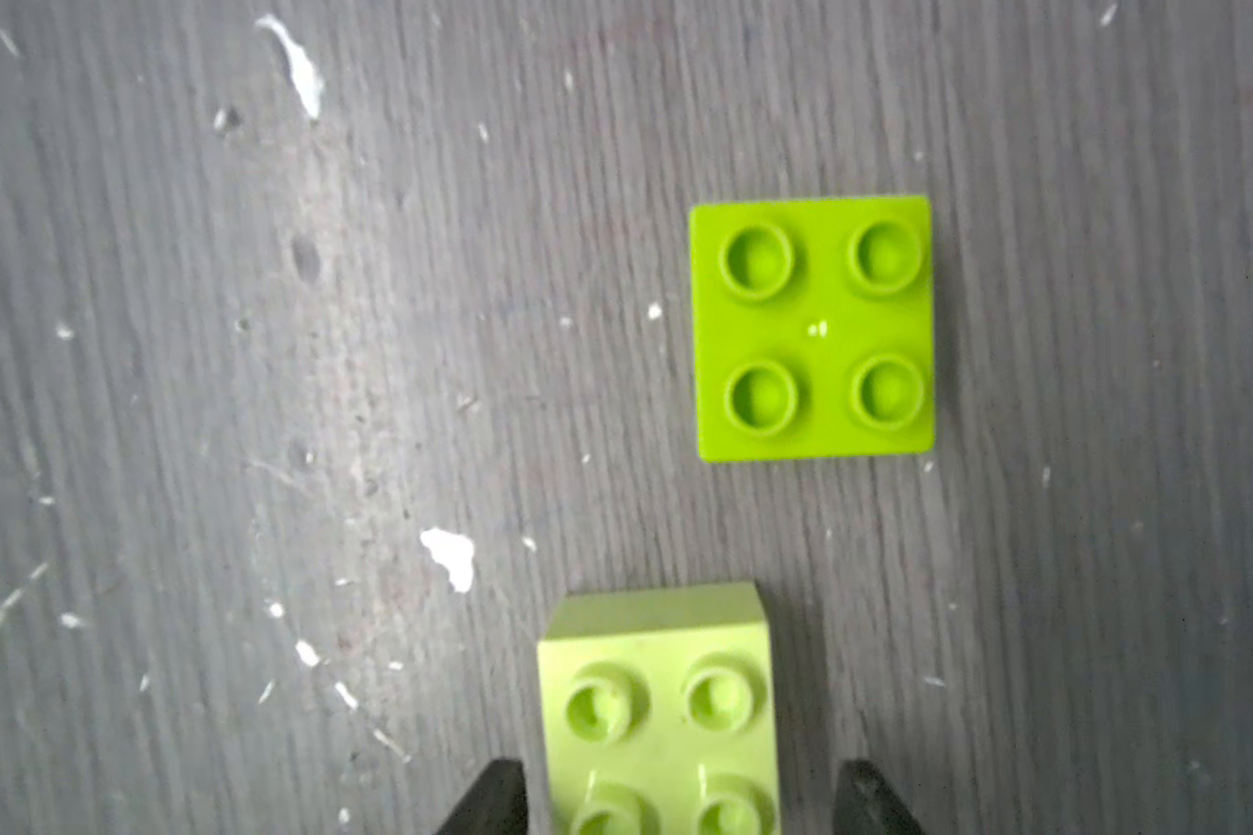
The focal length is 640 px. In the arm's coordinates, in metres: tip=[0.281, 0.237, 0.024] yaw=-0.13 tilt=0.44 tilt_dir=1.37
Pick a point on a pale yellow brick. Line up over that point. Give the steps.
Pale yellow brick: pixel (661, 731)
Going straight down, the gripper lands at: (704, 790)
Gap right in the image ≈ -0.007 m
Gap up in the image ≈ 0.012 m
Image right, in the arm's axes = (cos(yaw), sin(yaw)) = (cos(-0.13), sin(-0.13)) = (0.992, -0.130)
Image up, in the arm's axes = (-sin(yaw), cos(yaw)) = (0.130, 0.992)
Move = gap right × image right + gap up × image up = -0.007 × (0.992, -0.130) + 0.012 × (0.130, 0.992) = (-0.005, 0.013) m
Target = tip + move = (0.281, 0.237) + (-0.005, 0.013) = (0.276, 0.250) m
Distance to move = √((-0.005)² + 0.013²) = 0.014 m
Already lined up (within 0.02 m)? 0.014 < 0.02, so yes
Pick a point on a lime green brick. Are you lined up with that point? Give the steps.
Lime green brick: pixel (809, 326)
Going straight down, the gripper lands at: (704, 790)
Gap right in the image ≈ 0.012 m
Gap up in the image ≈ 0.062 m
Image right, in the arm's axes = (cos(yaw), sin(yaw)) = (cos(-0.13), sin(-0.13)) = (0.992, -0.130)
Image up, in the arm's axes = (-sin(yaw), cos(yaw)) = (0.130, 0.992)
Move = gap right × image right + gap up × image up = 0.012 × (0.992, -0.130) + 0.062 × (0.130, 0.992) = (0.020, 0.060) m
Target = tip + move = (0.281, 0.237) + (0.020, 0.060) = (0.301, 0.297) m
Distance to move = √(0.020² + 0.060²) = 0.063 m
Lined up (within 0.02 m)? 0.063 ≥ 0.02, so no
